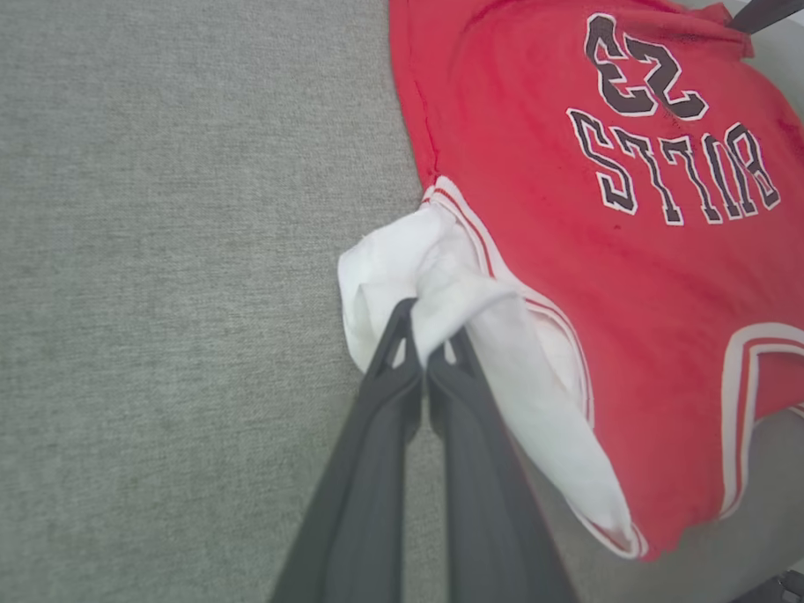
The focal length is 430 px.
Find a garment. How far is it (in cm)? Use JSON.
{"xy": [682, 279], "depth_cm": 22.7}
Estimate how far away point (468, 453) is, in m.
0.065
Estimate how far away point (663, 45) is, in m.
0.320
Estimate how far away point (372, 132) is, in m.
0.206
